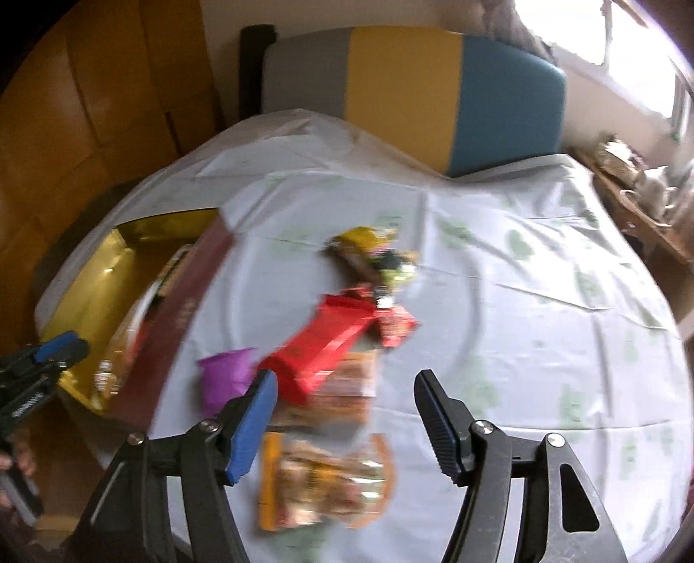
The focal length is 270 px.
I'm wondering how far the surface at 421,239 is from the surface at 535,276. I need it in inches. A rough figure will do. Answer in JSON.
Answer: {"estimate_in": 6}
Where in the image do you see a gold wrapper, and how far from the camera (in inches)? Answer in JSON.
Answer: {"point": [369, 247], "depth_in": 11}
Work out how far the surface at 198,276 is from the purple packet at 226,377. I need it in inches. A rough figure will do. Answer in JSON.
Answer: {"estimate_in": 5}
